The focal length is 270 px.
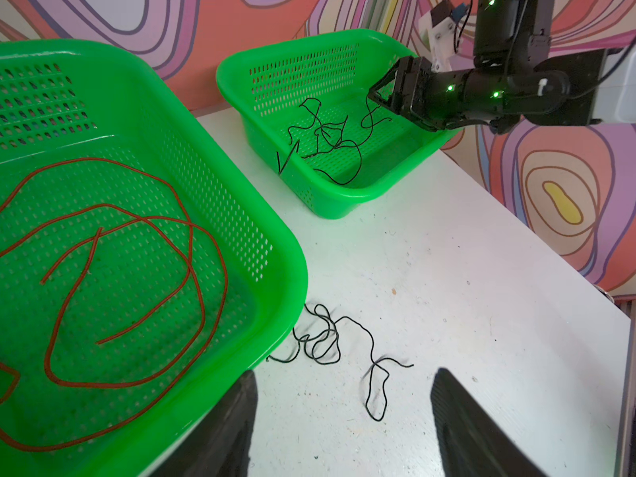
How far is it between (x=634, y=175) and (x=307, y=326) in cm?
54.5

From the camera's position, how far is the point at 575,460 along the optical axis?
11.23 inches

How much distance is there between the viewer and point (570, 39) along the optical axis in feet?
1.170

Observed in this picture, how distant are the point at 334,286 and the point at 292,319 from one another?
5.16 inches

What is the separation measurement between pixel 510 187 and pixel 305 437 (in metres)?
0.561

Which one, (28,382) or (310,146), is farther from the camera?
(310,146)

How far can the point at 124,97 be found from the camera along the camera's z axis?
344mm

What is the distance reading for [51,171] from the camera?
1.087 feet

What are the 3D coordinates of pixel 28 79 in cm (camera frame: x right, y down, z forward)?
(-29.0, -15.1, 30.0)

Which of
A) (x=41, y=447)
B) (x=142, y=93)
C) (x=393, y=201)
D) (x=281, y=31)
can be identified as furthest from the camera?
(x=281, y=31)

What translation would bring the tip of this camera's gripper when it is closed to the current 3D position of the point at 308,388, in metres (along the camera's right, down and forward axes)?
(-0.018, 0.093, 0.179)

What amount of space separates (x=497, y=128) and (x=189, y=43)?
0.438 m

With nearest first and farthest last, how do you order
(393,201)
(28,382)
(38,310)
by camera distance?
(28,382)
(38,310)
(393,201)

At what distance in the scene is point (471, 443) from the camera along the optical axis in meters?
0.066

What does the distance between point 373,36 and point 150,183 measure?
0.445 meters

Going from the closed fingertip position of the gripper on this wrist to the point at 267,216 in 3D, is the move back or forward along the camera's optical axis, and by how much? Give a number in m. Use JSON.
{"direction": "forward", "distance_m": 0.157}

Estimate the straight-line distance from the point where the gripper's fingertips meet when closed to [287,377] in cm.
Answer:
20.3

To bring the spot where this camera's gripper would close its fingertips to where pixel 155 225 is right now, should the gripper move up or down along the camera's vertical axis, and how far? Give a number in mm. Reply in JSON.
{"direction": "up", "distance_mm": 63}

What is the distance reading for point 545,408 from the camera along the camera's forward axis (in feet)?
1.012

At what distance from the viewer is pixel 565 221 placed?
18.50 inches

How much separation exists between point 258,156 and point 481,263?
38.2 centimetres

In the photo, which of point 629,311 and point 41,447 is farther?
point 629,311

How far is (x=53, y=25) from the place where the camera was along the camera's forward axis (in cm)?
30.6

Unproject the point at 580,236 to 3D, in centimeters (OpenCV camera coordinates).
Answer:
(50.4, -0.4, 46.2)

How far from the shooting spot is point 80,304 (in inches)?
10.76

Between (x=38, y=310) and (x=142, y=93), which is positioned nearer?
(x=38, y=310)

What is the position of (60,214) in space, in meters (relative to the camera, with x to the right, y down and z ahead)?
(-0.269, -0.024, 0.310)
